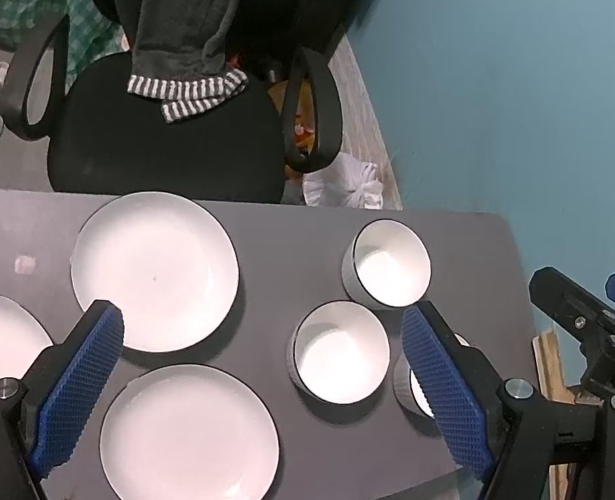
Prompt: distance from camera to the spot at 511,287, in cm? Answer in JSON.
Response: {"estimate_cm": 63.8}

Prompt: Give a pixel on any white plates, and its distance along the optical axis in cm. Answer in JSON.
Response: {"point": [154, 270], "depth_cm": 42.3}

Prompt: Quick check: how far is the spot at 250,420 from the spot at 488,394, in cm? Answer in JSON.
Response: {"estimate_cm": 35.7}

